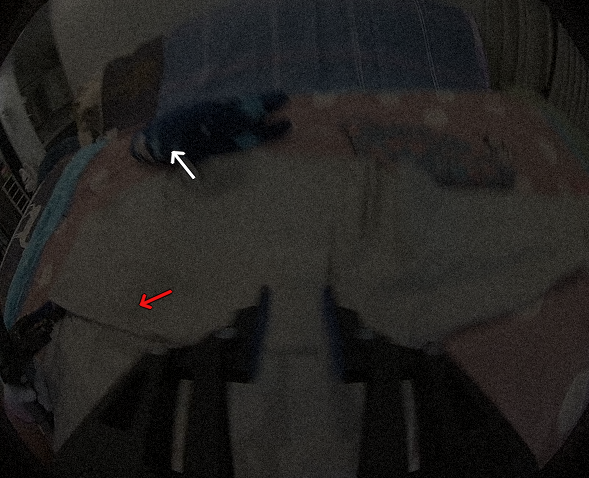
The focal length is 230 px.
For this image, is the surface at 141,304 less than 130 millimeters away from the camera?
Nope.

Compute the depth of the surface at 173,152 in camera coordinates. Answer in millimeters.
267 millimeters.

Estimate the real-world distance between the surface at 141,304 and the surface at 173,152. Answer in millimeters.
203 millimeters.

